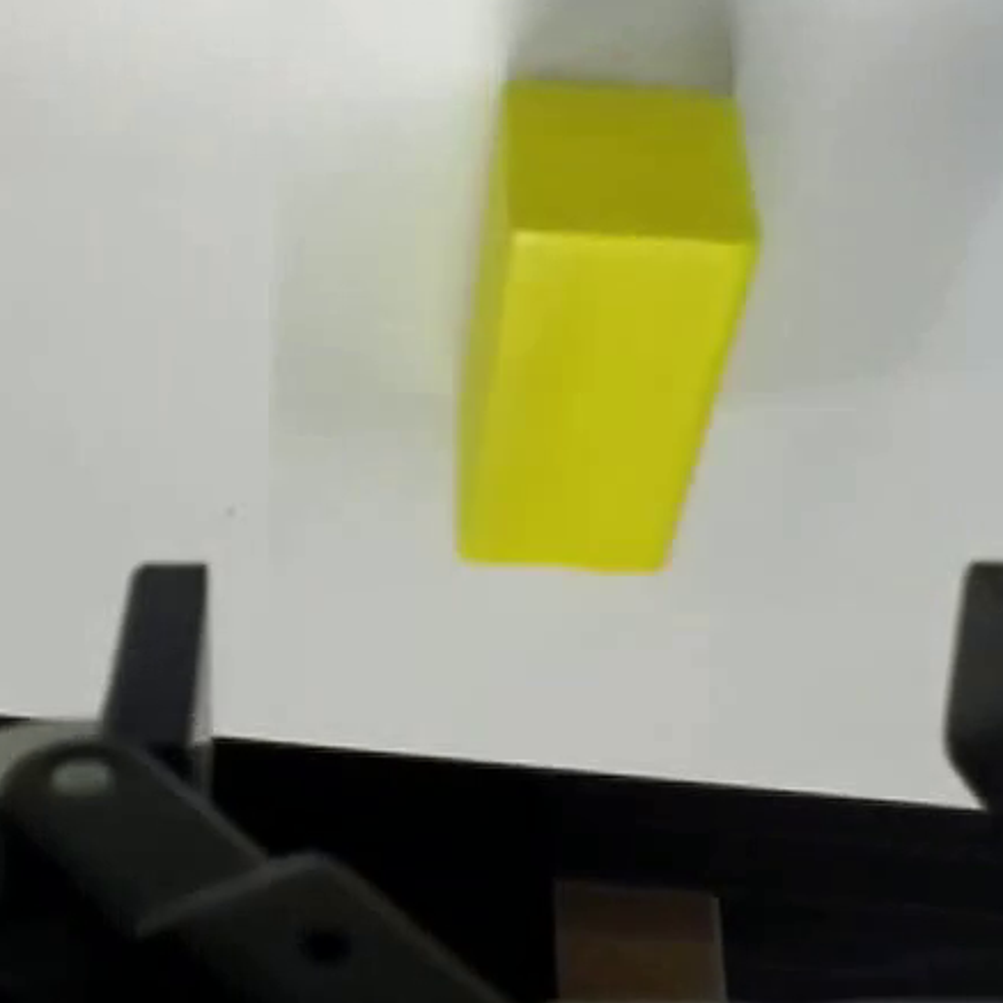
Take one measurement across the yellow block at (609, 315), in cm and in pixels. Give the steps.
Physical size ≈ 6.3 cm
Opposite edges: (578, 568), (639, 85)
Size in the image = √((639 − 578)² + (568 − 85)²) = 487 px
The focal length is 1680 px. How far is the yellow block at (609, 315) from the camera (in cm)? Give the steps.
Depth = focal length × physical size / size in the image = 1680 × 6.3 / 487 = 21.7 cm
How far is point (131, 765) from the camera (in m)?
0.12
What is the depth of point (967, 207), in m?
0.22
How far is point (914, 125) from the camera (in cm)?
21.2
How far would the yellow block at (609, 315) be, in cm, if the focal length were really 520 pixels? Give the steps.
Depth = focal length × physical size / size in the image = 520 × 6.3 / 487 = 6.7 cm
